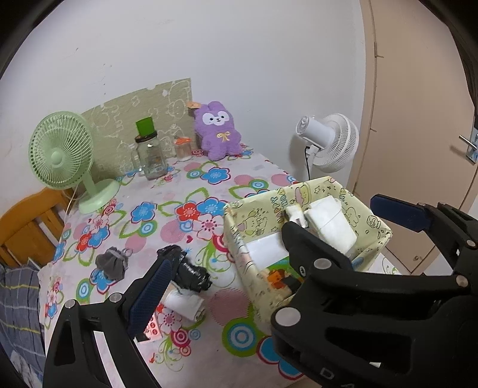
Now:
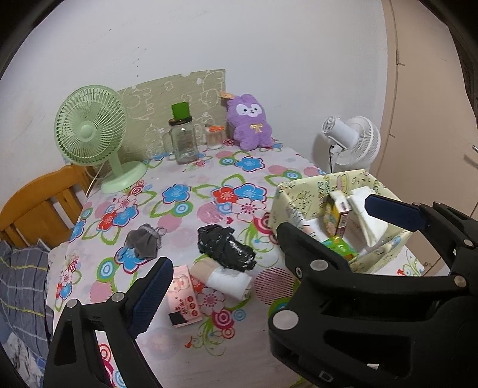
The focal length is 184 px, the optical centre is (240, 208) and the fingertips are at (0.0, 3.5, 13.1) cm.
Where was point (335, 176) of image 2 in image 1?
[292, 188]
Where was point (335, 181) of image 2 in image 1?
[293, 193]
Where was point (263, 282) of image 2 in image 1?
[218, 303]
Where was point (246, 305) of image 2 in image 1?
[201, 325]
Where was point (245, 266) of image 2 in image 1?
[200, 288]
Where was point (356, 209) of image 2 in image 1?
[314, 224]
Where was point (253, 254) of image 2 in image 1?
[206, 275]
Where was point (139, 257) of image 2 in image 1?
[109, 279]
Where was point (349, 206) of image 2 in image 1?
[305, 223]
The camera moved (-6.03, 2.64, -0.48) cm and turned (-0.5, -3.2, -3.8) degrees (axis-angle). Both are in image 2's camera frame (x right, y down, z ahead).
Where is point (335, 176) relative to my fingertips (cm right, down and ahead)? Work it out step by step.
Same point in image 1: (292, 188)
Lens distortion: too large to triangulate
Depth ≈ 27.2 cm
Right of the camera ≈ 15.5 cm
Down from the camera ≈ -5.3 cm
From the fingertips = (right, down, depth) − fingertips = (15.5, -5.3, 27.2) − (0.0, 3.5, 13.1) = (15.5, -8.8, 14.1) cm
Would closing now pinch that exact spot? no
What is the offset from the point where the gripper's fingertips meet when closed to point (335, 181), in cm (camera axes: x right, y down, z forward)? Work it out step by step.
Same point in image 1: (293, 193)
Lens distortion: too large to triangulate
Depth ≈ 27.7 cm
Right of the camera ≈ 15.8 cm
Down from the camera ≈ -4.6 cm
From the fingertips = (right, down, depth) − fingertips = (15.8, -4.6, 27.7) − (0.0, 3.5, 13.1) = (15.8, -8.1, 14.6) cm
Would closing now pinch that exact spot? no
